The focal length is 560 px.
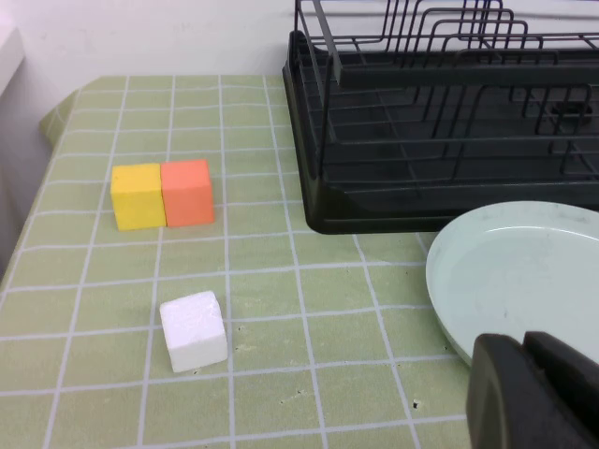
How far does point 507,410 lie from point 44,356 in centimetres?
33.4

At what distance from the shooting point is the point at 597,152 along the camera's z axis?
0.511 m

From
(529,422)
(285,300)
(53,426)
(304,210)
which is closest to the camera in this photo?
(529,422)

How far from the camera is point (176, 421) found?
324 millimetres

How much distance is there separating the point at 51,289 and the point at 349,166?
9.89 inches

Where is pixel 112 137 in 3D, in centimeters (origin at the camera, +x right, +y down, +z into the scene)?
(-18.1, -9.3, 56.0)

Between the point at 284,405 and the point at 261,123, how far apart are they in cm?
33.8

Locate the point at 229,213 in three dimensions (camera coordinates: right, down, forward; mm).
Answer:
(-56, -16, 473)

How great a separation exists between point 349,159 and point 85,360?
0.267 m

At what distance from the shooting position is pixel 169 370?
0.350 metres

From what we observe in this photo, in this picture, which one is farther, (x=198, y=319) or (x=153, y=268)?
(x=153, y=268)

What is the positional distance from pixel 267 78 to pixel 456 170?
0.313m

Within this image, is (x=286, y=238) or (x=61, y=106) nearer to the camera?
(x=286, y=238)

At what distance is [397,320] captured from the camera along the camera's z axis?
1.271ft

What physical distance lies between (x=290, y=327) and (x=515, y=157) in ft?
0.890

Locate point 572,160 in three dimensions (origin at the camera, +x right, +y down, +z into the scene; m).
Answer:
(0.244, -0.064, 0.504)

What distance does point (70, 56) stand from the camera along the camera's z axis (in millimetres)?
651

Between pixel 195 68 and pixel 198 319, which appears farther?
pixel 195 68

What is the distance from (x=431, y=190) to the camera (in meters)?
0.452

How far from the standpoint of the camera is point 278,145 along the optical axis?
22.07 inches

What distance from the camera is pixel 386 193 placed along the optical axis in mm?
447

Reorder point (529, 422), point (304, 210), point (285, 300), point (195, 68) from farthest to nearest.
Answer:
point (195, 68) → point (304, 210) → point (285, 300) → point (529, 422)

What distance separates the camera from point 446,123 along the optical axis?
1.821 feet
